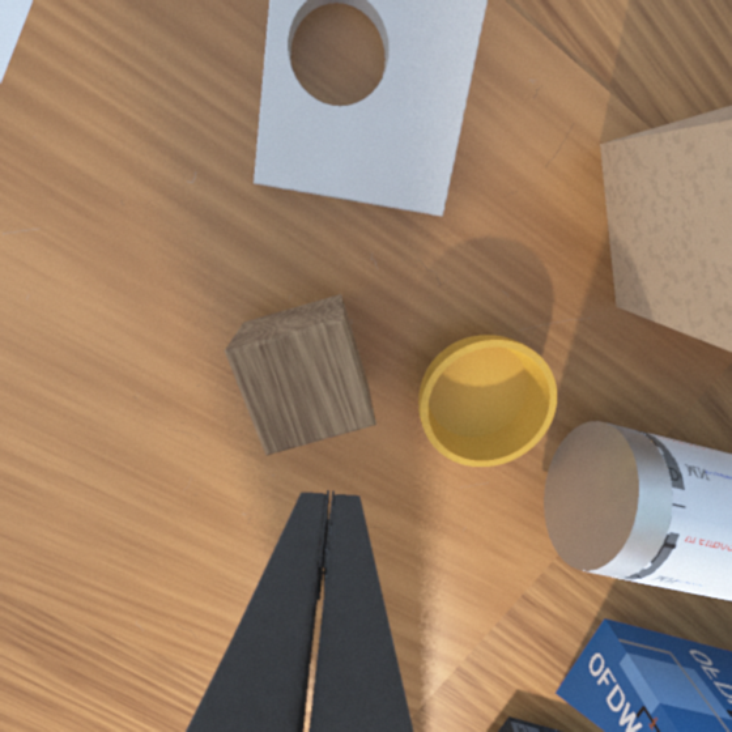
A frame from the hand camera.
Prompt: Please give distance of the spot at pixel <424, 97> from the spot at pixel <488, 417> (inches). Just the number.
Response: 5.6

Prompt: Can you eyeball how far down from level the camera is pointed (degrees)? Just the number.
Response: 70

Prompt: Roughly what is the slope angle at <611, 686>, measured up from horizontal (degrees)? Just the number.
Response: 90

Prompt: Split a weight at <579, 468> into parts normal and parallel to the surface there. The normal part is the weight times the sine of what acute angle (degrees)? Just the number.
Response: 0

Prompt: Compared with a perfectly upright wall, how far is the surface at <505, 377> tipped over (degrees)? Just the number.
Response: 90

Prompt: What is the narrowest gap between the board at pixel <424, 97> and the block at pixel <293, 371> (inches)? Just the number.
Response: 1.5

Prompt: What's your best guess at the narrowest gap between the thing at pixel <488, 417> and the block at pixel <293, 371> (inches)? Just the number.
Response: 0.9

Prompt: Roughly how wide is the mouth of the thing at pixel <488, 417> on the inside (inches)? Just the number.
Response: 2.2

